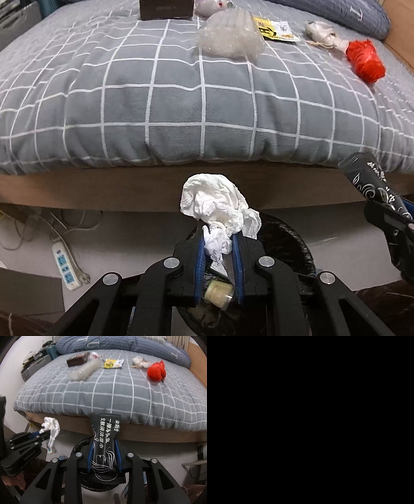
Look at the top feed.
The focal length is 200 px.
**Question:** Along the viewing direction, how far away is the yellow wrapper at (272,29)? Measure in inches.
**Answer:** Roughly 11.0 inches from the viewpoint.

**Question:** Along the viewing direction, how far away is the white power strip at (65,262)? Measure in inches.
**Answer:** Roughly 18.6 inches from the viewpoint.

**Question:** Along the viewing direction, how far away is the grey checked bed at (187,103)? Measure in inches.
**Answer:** Roughly 6.5 inches from the viewpoint.

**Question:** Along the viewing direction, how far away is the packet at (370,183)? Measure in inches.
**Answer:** Roughly 4.6 inches from the viewpoint.

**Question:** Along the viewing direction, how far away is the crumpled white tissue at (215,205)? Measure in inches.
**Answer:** Roughly 4.1 inches from the viewpoint.

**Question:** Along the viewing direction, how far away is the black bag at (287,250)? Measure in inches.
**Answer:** Roughly 15.0 inches from the viewpoint.

